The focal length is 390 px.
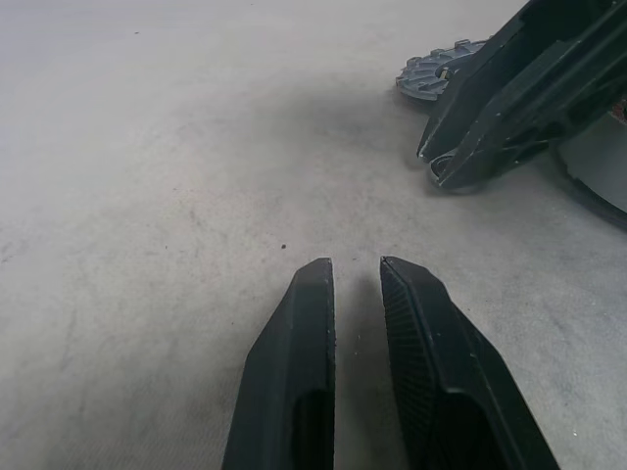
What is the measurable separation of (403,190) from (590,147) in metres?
0.063

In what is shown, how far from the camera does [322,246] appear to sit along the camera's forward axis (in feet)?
0.400

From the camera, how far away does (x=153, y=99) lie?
19.5 cm

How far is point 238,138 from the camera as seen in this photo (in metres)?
0.168

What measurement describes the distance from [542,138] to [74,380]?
5.53 inches

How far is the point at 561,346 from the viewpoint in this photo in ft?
0.319

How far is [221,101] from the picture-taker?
0.632 ft

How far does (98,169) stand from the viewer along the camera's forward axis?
152mm

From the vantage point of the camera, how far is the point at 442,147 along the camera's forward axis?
0.467 ft

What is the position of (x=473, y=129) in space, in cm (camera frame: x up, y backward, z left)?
(3.3, -12.1, -5.0)

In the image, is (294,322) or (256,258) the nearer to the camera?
(294,322)

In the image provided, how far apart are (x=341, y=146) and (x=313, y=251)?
0.061 metres

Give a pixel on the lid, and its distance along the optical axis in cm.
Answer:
[431, 72], 19.5 cm

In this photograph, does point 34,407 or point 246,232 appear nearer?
point 34,407

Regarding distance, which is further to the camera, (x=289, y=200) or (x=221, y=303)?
(x=289, y=200)

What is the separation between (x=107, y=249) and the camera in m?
0.121

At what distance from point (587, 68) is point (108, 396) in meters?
0.142

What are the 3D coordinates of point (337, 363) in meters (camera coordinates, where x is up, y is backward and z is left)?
(-0.031, -0.093, -0.006)
